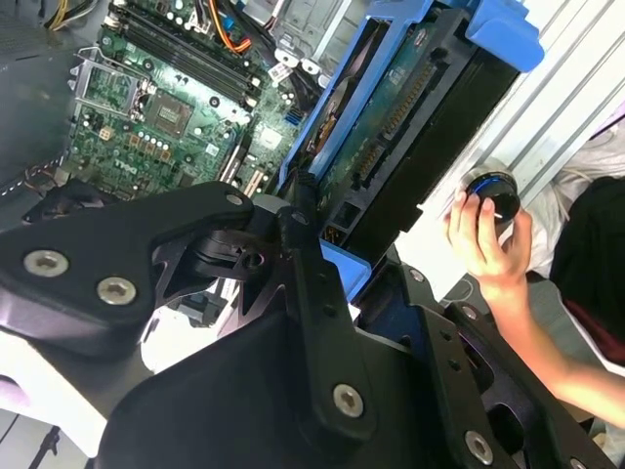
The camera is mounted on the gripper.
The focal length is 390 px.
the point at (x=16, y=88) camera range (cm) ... 30.6
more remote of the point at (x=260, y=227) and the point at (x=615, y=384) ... point at (x=615, y=384)
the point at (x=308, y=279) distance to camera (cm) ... 8.8
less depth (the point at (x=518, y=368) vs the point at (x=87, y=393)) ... point at (x=87, y=393)
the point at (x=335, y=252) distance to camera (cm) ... 11.7
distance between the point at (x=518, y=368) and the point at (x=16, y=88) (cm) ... 38.6
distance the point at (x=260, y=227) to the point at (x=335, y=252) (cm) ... 2.4
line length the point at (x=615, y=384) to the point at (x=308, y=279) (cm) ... 73.9
